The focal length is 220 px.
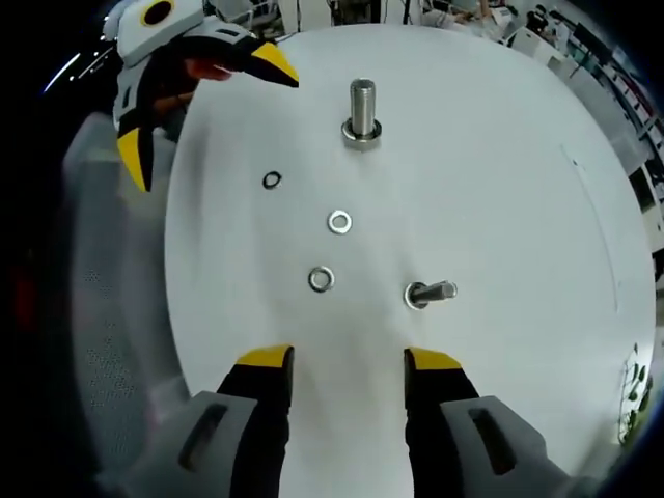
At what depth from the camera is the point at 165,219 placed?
0.192 meters

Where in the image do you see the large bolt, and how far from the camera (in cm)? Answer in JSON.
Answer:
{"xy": [362, 109], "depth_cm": 14.4}

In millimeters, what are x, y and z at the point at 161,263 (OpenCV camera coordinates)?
(-198, 10, 186)

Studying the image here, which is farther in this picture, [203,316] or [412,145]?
[412,145]

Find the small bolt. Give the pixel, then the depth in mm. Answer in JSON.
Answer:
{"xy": [427, 294], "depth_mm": 120}

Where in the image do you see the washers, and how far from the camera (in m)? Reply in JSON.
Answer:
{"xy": [272, 180], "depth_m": 0.186}

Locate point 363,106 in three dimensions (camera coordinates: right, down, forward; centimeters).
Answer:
(1.9, -11.4, 14.1)

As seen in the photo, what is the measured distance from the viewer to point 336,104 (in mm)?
207

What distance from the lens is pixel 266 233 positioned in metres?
0.173

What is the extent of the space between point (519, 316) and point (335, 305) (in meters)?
0.162

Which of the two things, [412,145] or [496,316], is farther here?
[412,145]

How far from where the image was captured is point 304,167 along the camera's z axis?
18.7 cm

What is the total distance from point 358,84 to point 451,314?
0.186m

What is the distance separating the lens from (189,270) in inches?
6.77

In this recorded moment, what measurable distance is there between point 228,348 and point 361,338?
0.353ft

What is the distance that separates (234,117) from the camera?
0.716ft

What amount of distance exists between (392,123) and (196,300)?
0.837 ft

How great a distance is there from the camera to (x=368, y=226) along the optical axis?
6.63 inches

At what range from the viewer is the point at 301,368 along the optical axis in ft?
0.478

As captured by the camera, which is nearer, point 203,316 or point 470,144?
point 203,316
